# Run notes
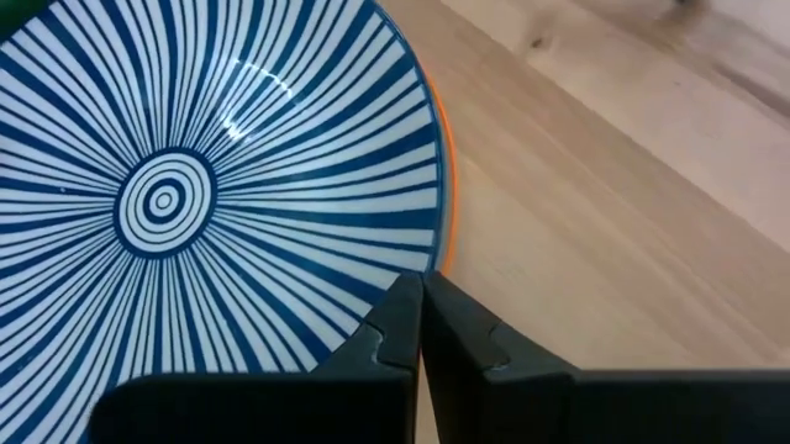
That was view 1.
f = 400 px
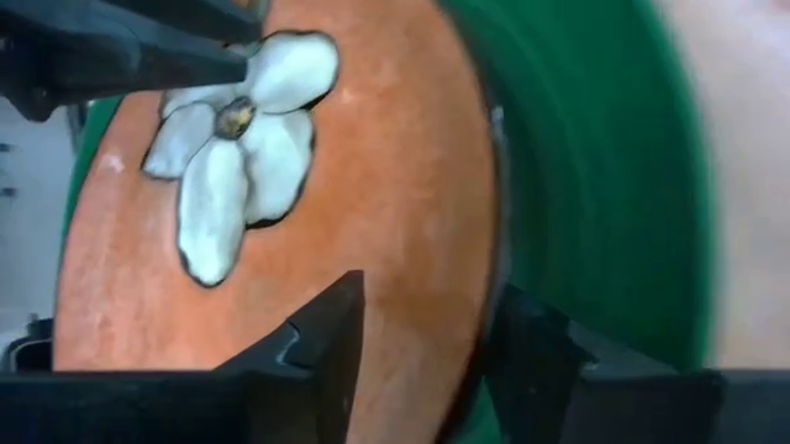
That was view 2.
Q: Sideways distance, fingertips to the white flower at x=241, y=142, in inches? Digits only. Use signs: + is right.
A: -3
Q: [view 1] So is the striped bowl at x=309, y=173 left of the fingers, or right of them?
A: left
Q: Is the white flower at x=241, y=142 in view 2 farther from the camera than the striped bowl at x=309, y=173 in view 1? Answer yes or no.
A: yes
